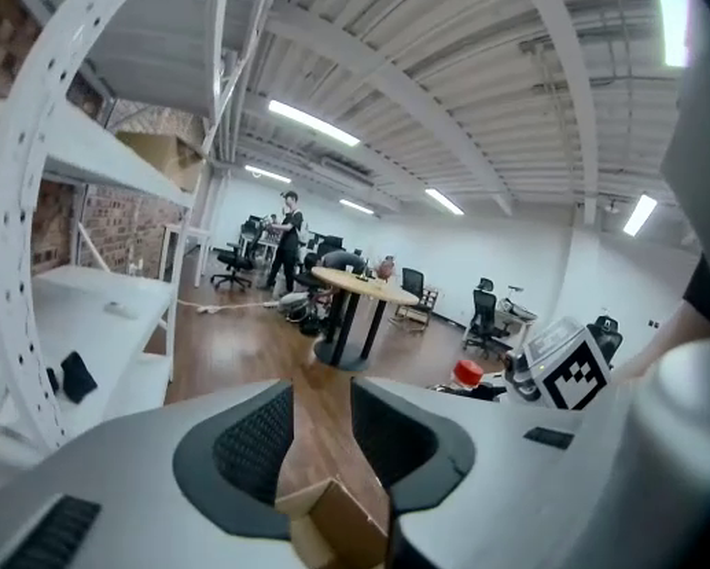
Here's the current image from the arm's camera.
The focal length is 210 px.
nearest pick (the spot at pixel (405,153), the spot at pixel (370,124)) ... The spot at pixel (370,124)
the spot at pixel (217,88) distance from viewpoint ... 0.45 m
the spot at pixel (206,353) z-depth ... 1.26 m
proximity winner the spot at pixel (419,209) vs the spot at pixel (337,87) ... The spot at pixel (337,87)
d(the spot at pixel (514,327), the spot at pixel (405,153)) ... 3.52 m
the spot at pixel (514,327) range from camera ... 3.20 m
